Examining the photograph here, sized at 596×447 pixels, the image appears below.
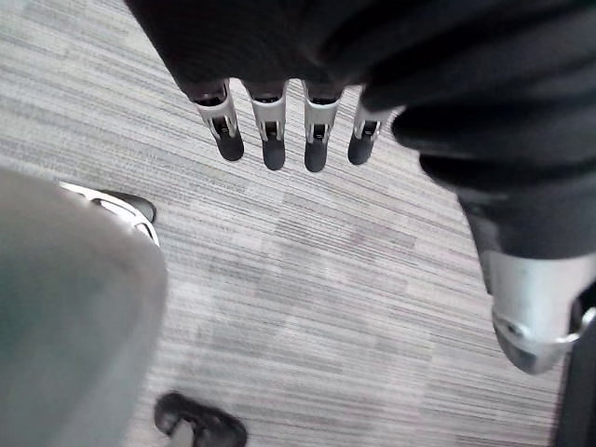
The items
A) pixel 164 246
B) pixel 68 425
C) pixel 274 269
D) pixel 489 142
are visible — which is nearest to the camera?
pixel 489 142

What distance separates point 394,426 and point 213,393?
40.9 centimetres

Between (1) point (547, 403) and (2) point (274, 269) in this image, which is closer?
(2) point (274, 269)

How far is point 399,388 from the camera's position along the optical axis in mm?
650

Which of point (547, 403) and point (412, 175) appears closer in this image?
point (412, 175)

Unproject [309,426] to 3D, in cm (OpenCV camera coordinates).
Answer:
(0.4, 40.2, 59.0)

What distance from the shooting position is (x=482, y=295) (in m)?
0.723

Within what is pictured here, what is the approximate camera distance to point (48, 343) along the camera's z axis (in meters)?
0.125

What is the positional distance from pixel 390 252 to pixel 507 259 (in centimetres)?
58.5

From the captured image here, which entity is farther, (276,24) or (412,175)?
(412,175)

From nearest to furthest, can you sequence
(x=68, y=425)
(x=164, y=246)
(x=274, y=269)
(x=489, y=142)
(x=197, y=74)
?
(x=489, y=142) → (x=197, y=74) → (x=68, y=425) → (x=164, y=246) → (x=274, y=269)

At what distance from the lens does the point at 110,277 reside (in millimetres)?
156

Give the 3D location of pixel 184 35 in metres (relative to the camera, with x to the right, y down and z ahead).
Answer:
(-0.029, -0.047, 0.068)

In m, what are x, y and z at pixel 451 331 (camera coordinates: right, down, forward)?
(0.347, 0.239, 0.692)

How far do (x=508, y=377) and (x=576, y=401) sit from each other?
0.682ft

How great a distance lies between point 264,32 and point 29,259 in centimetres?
14.4

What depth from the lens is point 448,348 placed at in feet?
2.256

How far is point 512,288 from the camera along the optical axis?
0.087 meters

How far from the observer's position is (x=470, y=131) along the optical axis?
0.063 metres

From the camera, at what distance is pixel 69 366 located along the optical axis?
13.2cm

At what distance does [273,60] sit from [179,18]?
0.074ft

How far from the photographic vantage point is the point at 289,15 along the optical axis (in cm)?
6.1

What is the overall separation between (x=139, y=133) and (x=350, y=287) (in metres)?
0.506
